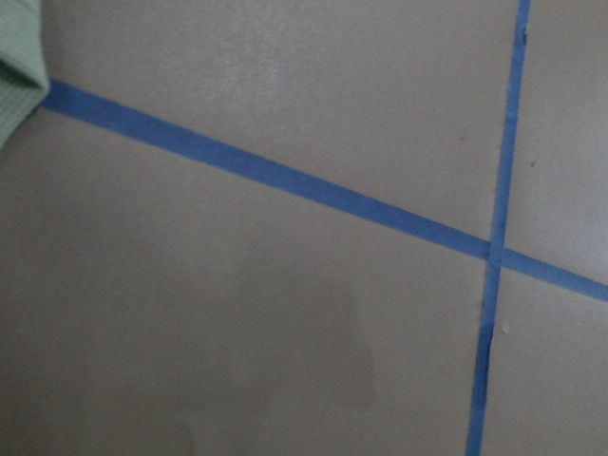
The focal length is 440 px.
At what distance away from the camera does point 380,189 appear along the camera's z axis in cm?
19.6

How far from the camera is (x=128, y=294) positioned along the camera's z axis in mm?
142

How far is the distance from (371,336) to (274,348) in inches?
1.79

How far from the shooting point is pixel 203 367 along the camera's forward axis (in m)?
0.152

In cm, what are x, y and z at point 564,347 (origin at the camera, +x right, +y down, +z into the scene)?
(14.7, 6.8, 24.8)

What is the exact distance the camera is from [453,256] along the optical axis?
8.41 inches

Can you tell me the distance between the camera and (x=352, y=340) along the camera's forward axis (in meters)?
0.182

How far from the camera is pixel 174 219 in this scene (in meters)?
0.152

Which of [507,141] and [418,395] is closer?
[418,395]

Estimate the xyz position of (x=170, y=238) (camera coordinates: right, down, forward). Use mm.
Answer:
(-46, 4, 150)

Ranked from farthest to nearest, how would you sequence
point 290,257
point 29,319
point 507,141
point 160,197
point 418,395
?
point 507,141 > point 418,395 > point 290,257 > point 160,197 > point 29,319

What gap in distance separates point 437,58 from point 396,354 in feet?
0.482

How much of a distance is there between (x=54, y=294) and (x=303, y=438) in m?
0.102

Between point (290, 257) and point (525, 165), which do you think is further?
point (525, 165)

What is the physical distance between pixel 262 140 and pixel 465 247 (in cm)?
11.5

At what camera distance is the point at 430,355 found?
20.0 centimetres

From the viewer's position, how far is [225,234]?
0.160m

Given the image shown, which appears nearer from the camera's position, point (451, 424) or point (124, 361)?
point (124, 361)

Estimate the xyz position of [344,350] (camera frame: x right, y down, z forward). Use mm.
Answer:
(16, 50, 179)

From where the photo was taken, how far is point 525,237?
0.791ft

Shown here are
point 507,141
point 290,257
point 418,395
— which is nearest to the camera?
point 290,257

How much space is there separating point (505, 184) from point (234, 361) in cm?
17.1

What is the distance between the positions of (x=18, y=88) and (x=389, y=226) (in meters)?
0.146
